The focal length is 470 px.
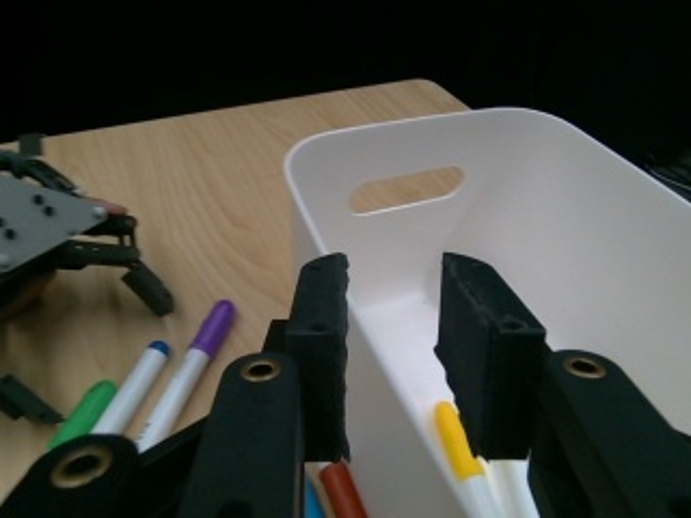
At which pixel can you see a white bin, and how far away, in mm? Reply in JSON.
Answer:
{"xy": [586, 249], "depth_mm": 287}

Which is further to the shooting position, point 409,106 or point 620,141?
point 620,141

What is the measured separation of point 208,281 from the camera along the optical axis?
1.207 feet

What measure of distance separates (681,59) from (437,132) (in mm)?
1485

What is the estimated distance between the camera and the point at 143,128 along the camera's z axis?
0.519 meters

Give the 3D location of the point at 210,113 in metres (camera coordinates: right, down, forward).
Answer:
(-0.158, -0.171, 0.552)

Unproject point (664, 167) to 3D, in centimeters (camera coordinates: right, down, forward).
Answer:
(121.2, -34.9, 175.4)

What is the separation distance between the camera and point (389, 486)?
7.33 inches

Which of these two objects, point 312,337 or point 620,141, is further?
point 620,141

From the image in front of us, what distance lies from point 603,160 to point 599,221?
3.5 cm

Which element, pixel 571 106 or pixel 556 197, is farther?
pixel 571 106

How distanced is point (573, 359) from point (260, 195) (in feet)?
1.323

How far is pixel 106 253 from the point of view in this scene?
308 millimetres

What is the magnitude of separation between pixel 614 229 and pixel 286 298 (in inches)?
8.89

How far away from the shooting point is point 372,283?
34.5 centimetres

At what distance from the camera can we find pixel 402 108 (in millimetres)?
594

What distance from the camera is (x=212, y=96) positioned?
993 mm

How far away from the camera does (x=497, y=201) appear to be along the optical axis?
12.85 inches
